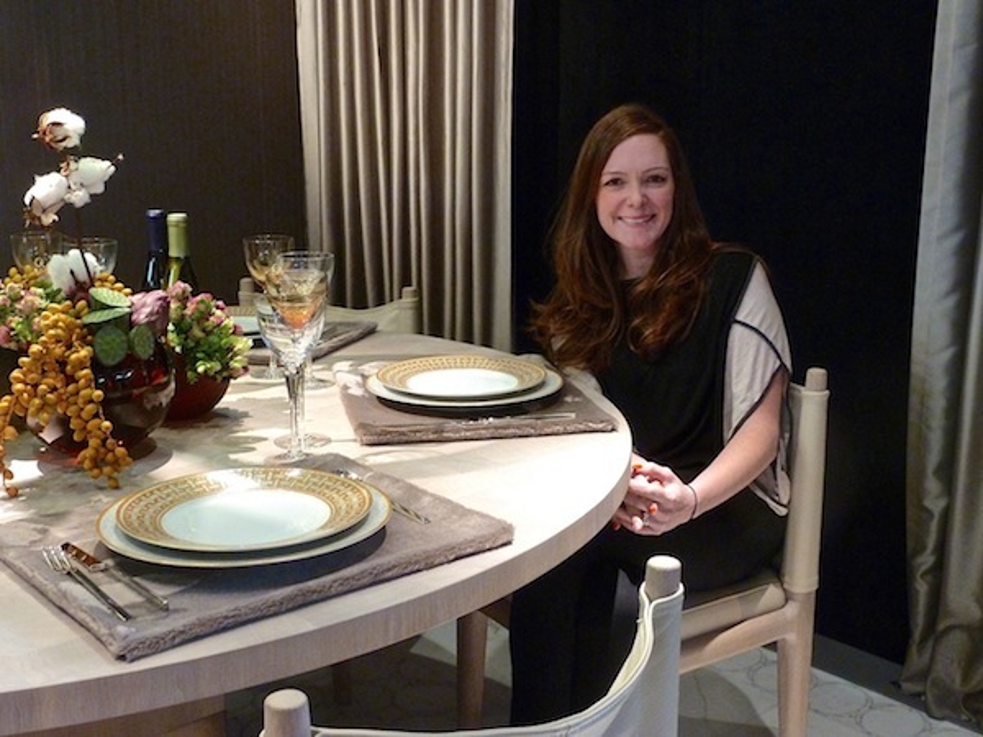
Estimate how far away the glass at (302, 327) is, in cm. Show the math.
Opposite edges: (300, 251), (294, 459)
Real span ≈ 27.3 cm
Apparent span = √((300 − 294)² + (459 − 251)²) = 208 px
Focal length ≈ 1190 px
Distance = focal length × real span / apparent span = 1190 × 27.3 / 208 = 156.2 cm
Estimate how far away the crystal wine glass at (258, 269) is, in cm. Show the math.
Opposite edges: (268, 233), (268, 379)
Real span ≈ 24.7 cm
Apparent span = 379 − 233 = 146 px
Distance = focal length × real span / apparent span = 1190 × 24.7 / 146 = 201.3 cm
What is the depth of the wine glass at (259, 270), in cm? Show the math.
Opposite edges: (268, 234), (268, 378)
Real span ≈ 24.5 cm
Apparent span = 378 − 234 = 144 px
Distance = focal length × real span / apparent span = 1190 × 24.5 / 144 = 202.5 cm
